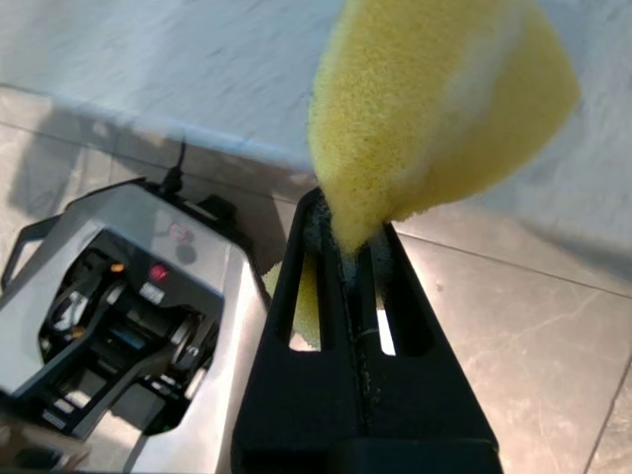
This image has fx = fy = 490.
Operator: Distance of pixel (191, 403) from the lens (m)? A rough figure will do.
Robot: roughly 0.92 meters
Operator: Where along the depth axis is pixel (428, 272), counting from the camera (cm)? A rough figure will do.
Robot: roughly 111 centimeters
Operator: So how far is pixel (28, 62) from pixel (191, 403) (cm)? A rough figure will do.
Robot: roughly 82 centimeters
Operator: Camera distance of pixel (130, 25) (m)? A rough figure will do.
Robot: roughly 0.20 meters
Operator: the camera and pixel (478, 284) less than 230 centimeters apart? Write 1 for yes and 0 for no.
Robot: 1
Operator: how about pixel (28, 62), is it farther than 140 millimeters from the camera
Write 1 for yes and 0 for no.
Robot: 1
